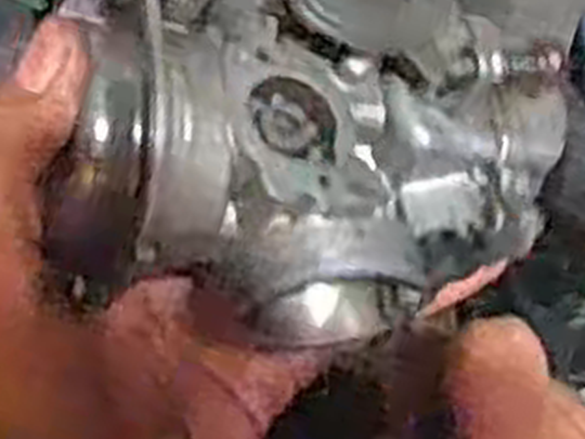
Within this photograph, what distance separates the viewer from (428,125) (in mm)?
283

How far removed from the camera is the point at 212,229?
26.9 cm

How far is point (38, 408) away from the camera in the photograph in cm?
28.1

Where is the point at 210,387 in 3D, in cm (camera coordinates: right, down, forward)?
(-1.9, 3.9, 31.7)

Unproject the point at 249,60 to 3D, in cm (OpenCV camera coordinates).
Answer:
(-0.9, -3.2, 27.3)

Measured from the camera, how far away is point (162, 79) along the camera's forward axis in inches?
10.12

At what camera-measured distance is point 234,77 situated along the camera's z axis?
270mm

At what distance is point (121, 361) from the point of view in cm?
29.7

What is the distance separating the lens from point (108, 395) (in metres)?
0.30

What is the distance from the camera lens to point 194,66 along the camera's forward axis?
0.27 metres

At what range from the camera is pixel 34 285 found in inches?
10.62

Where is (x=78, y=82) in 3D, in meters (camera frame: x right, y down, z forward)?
(-0.040, -0.026, 0.252)
